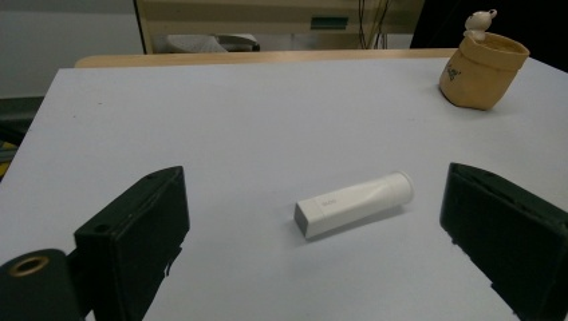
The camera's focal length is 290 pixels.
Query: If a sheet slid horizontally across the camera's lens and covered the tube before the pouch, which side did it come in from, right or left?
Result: left
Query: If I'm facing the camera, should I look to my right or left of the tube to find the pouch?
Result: left
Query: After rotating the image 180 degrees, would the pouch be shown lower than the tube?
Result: yes
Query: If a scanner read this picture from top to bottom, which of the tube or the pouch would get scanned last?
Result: the tube
